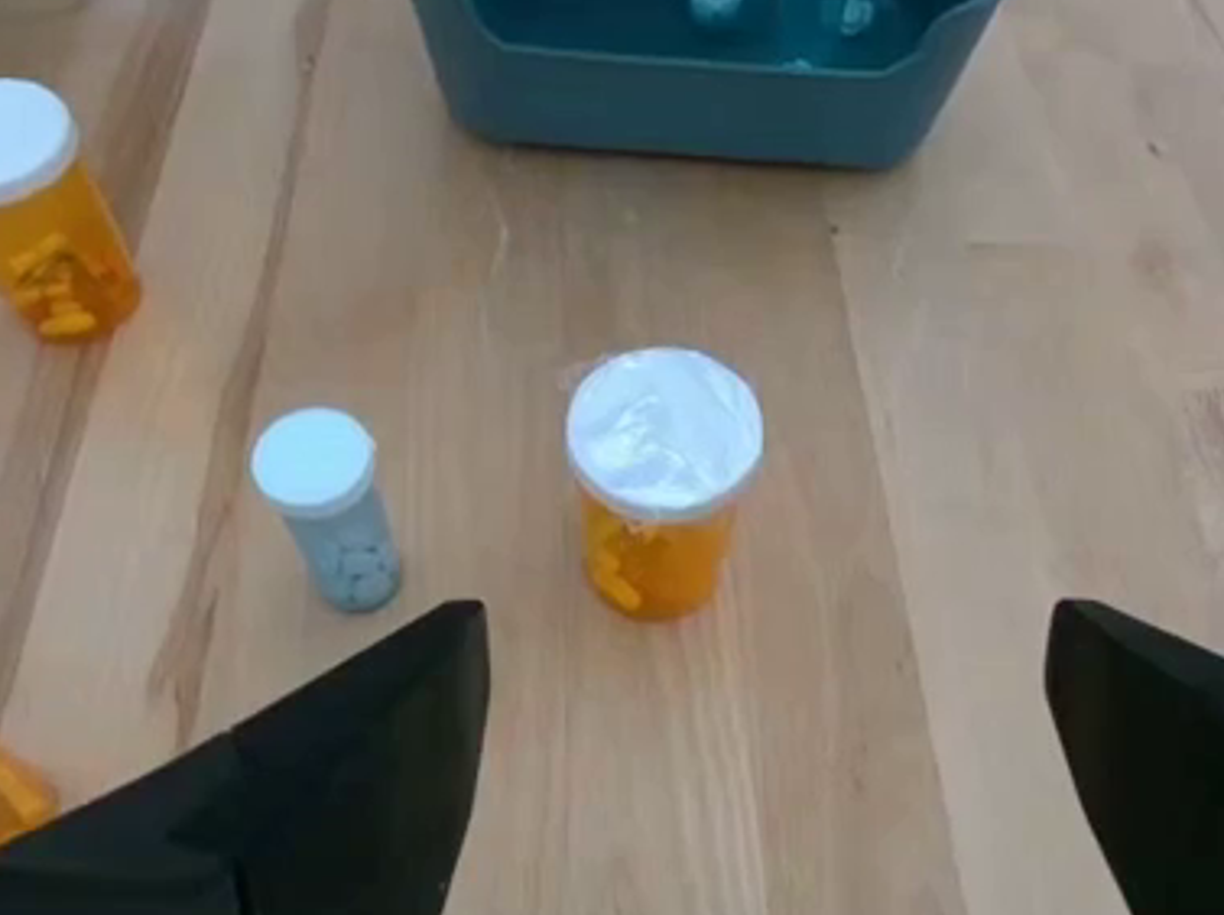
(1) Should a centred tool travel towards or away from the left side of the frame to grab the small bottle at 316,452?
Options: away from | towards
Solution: towards
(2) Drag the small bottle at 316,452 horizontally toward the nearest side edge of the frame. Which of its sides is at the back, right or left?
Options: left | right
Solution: right
